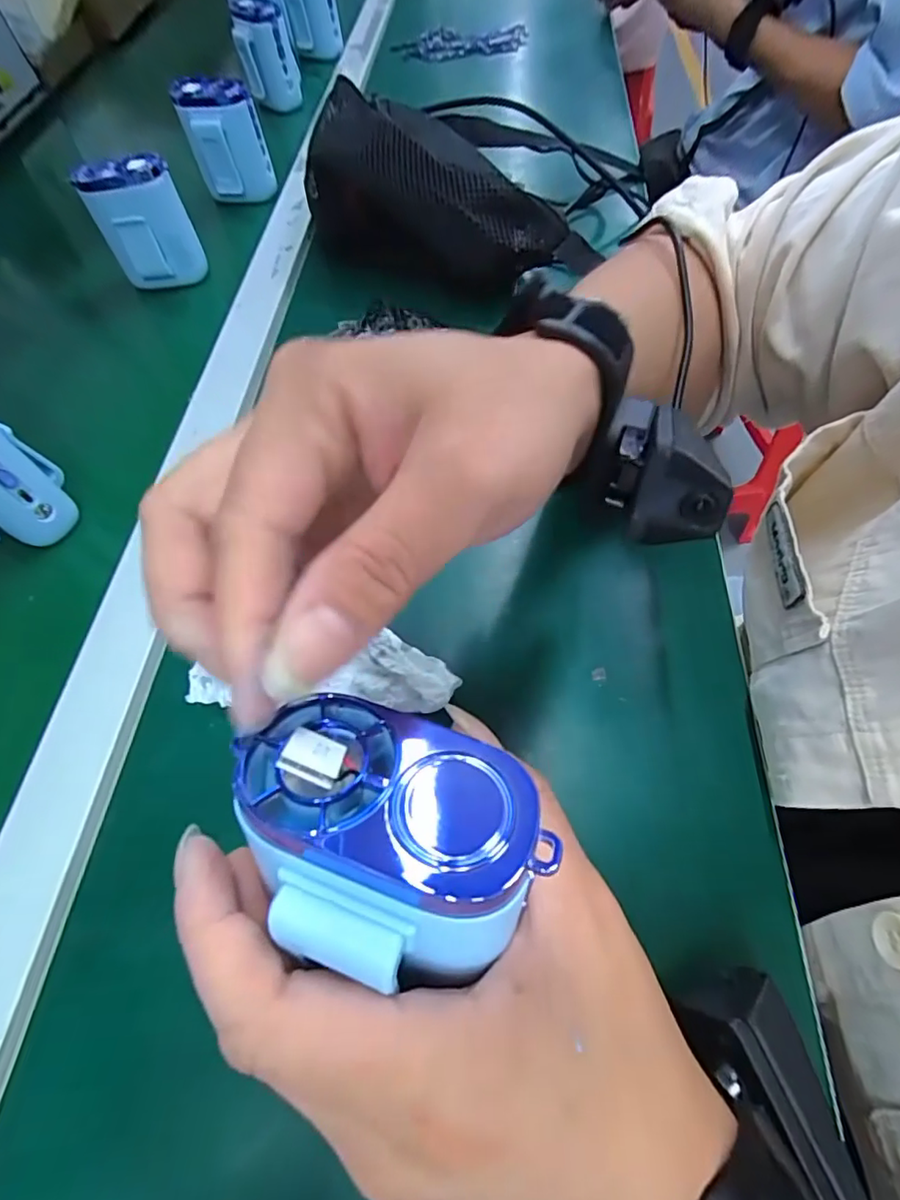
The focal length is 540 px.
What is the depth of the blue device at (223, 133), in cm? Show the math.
Endpoints: (203, 77), (253, 204)
Real size ≈ 12.7 cm
Size in the image = √((253 - 203)² + (204 - 77)²) = 136 px
Distance from the camera = focal length × real size / size in the image = 540 × 12.7 / 136 = 50.4 cm
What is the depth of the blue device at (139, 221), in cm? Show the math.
Endpoints: (113, 159), (169, 289)
Real size ≈ 11.3 cm
Size in the image = √((169 - 113)² + (289 - 159)²) = 142 px
Distance from the camera = focal length × real size / size in the image = 540 × 11.3 / 142 = 43.0 cm
